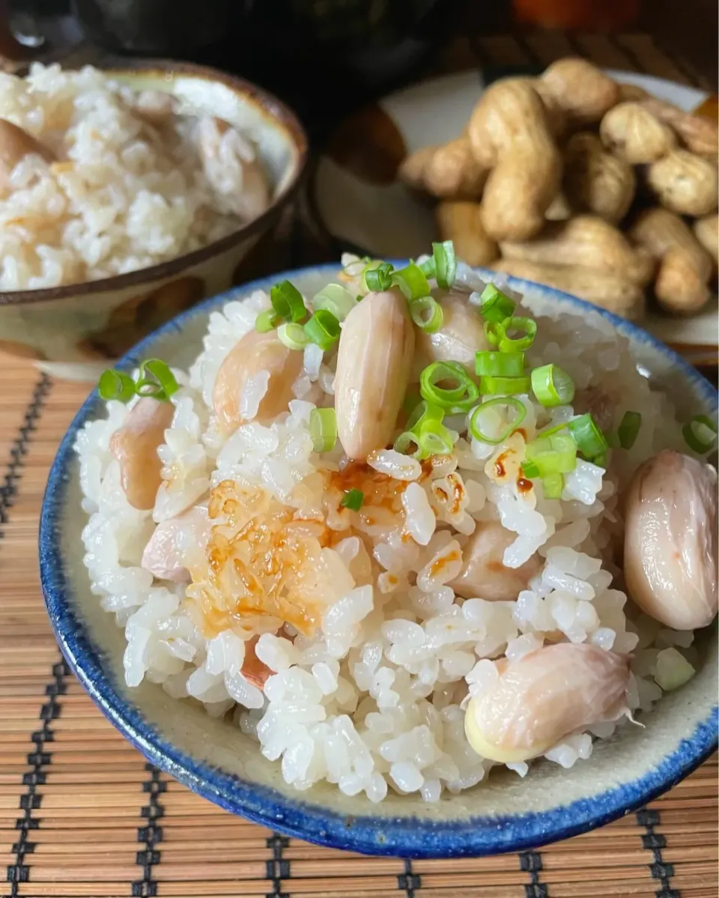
The estimated width of the boiled peanut seen at (x=372, y=371) is 0.011 m.
The real-world width of the rice topped with peanuts seen at (x=404, y=526) is close to 0.093 m.
The estimated length of the boiled peanut seen at (x=372, y=371) is 0.025 m.
